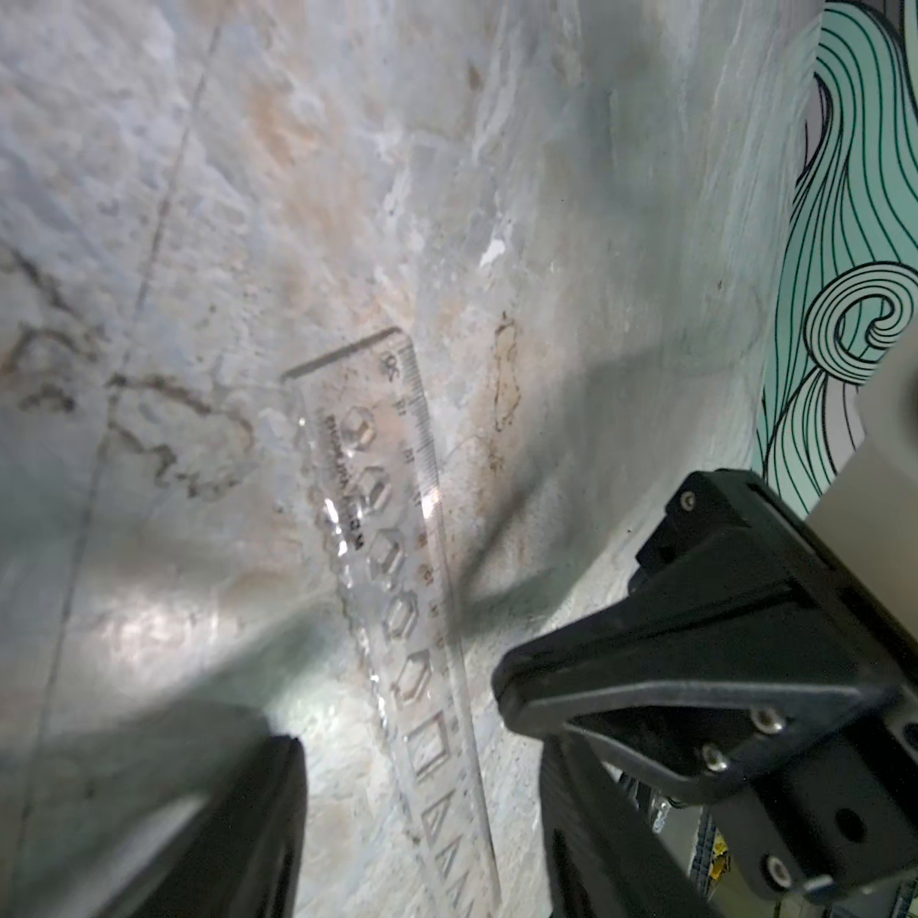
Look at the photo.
**Question:** is the ruler at (362, 415) on the gripper's right side
A. No B. Yes
**Answer:** A. No

**Question:** In the gripper frame, how far must I translate up or down so I'm aligned with the ruler at (362, 415)?
A. 5.1 cm down B. 5.1 cm up
**Answer:** B. 5.1 cm up

**Question:** Is the gripper going to be short of the ruler at (362, 415) even after moving 2.1 cm in the direction it points?
A. Yes B. No
**Answer:** A. Yes

